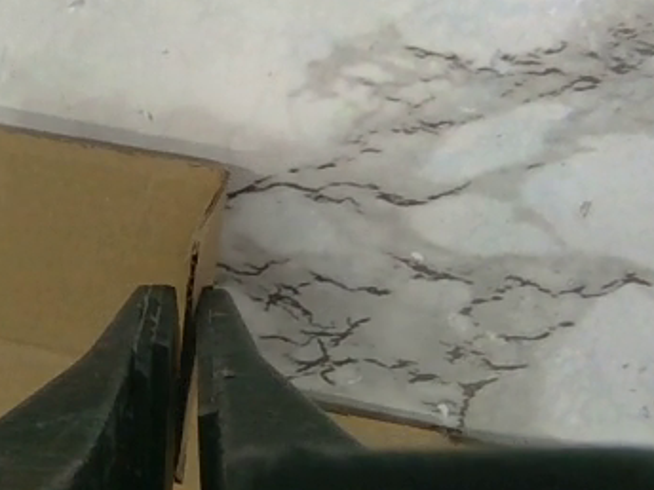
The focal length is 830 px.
From this vantage point, how far off is the surface at (320, 12)? A rough figure will do. Reply in plain English. Its depth is about 16 cm.
In this image, is the surface at (80, 473) over 4 cm away from the camera? Write 1 for yes and 0 for no. 1
the camera and the surface at (310, 433) less than 19 cm apart? Write 1 for yes and 0 for no. 1
How far apart, point to point, are the surface at (310, 433) and the surface at (358, 18)? A rough figure will do. Reply in plain English. Estimated: 10 cm.
what is distance of the surface at (358, 18) to the camera
A rough figure will do. Reply in plain English. 16 cm or so.
In this picture, how far from the camera is the surface at (356, 179)? A rough figure will do. Reply in plain English. The depth is 17 cm.
